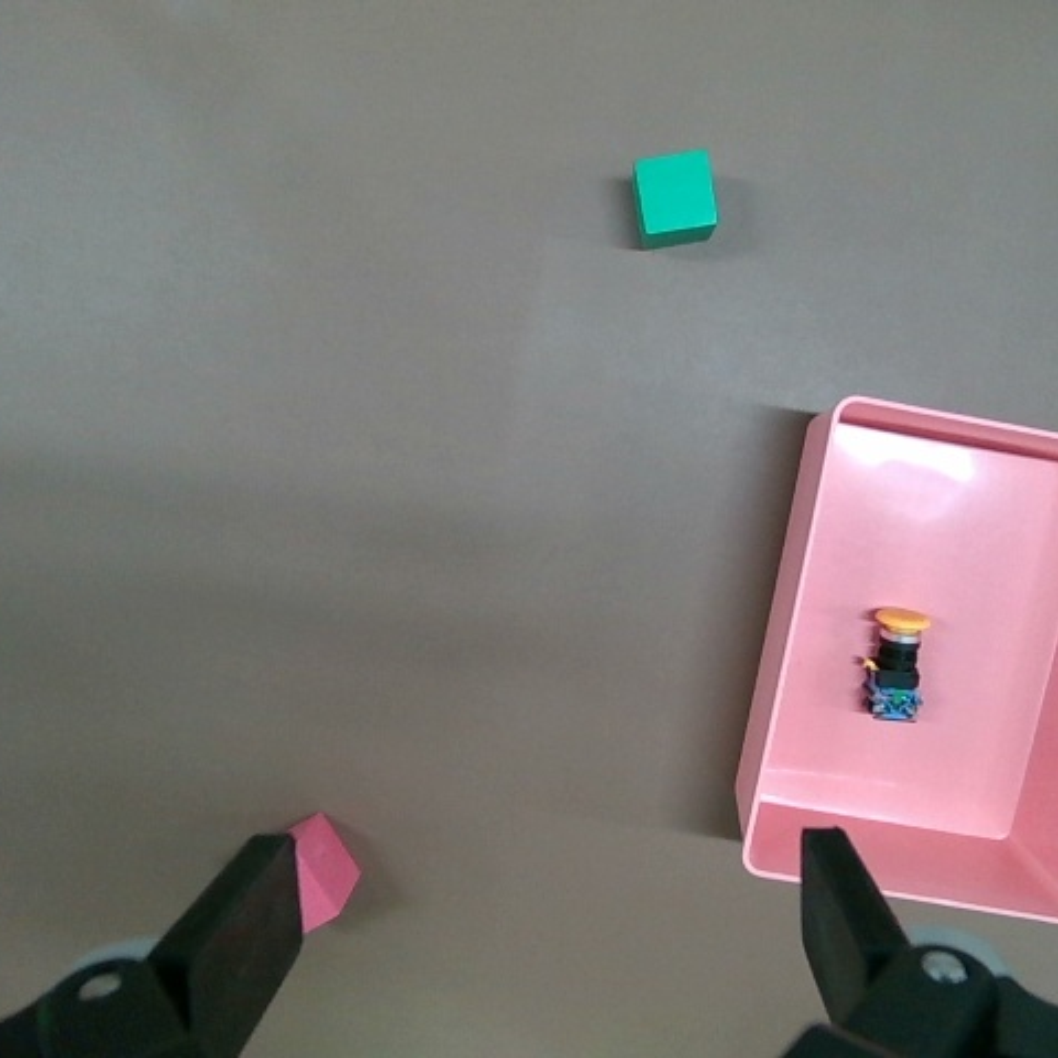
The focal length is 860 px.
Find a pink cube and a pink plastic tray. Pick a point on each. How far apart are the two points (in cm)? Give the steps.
Pink cube: at (329, 871), depth ~ 62.7 cm
Pink plastic tray: at (1039, 541), depth ~ 63.9 cm
Difference in the image plane ~ 58.4 cm
Depth difference = 63.9 - 62.7 = 1.2 cm
Total distance = sqrt(difference in the image plane**2 + depth difference**2) = sqrt(58.4**2 + 1.2**2) = 58.4 cm
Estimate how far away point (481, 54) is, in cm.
59.5
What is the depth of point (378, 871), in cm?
67.2
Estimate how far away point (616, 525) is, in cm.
63.8
